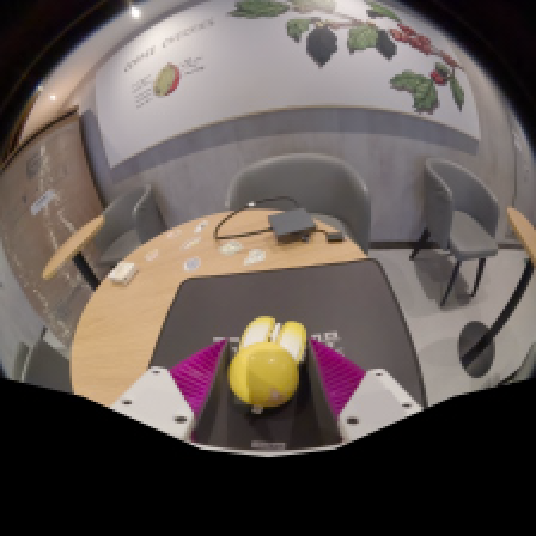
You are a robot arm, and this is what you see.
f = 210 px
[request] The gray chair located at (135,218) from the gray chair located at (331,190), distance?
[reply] 120.1 centimetres.
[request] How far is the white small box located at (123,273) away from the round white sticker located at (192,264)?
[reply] 15.6 centimetres.
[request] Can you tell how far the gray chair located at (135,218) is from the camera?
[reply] 114.0 centimetres.
